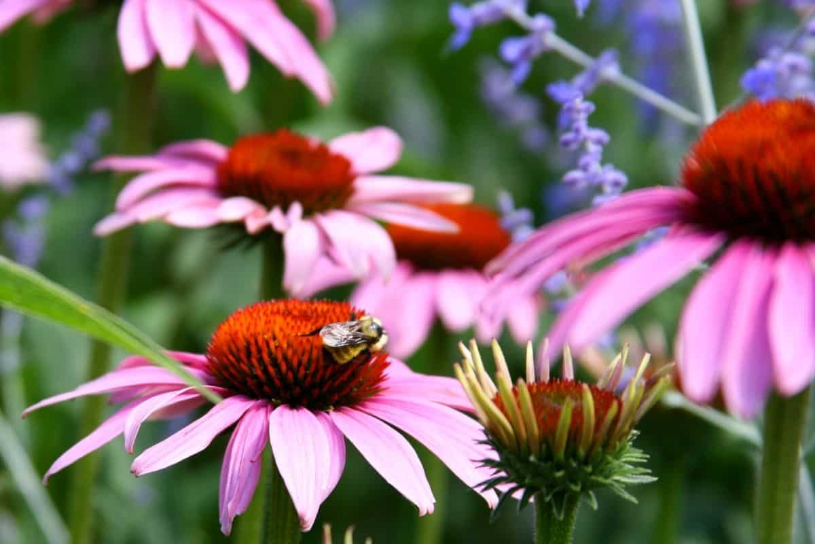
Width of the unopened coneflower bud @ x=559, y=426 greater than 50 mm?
no
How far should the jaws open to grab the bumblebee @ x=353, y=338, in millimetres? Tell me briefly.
For the bumblebee @ x=353, y=338, the width is 7 mm.
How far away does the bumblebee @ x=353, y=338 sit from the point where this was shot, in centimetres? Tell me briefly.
The bumblebee @ x=353, y=338 sits 38.5 cm from the camera.
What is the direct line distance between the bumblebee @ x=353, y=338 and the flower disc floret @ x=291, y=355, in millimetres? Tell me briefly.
Taking depth into account, the bumblebee @ x=353, y=338 and the flower disc floret @ x=291, y=355 are 14 mm apart.
